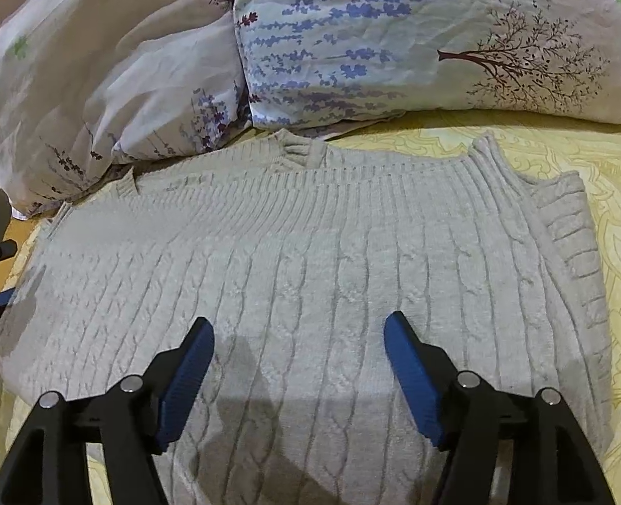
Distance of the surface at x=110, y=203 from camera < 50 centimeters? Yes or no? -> yes
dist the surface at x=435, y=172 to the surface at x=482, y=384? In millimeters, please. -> approximately 129 millimeters
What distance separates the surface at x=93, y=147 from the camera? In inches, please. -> approximately 9.9 inches
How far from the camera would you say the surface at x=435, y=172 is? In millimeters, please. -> approximately 165 millimeters
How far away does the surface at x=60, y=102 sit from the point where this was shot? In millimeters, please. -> approximately 205 millimeters
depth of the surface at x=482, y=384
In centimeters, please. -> approximately 7.0 centimeters
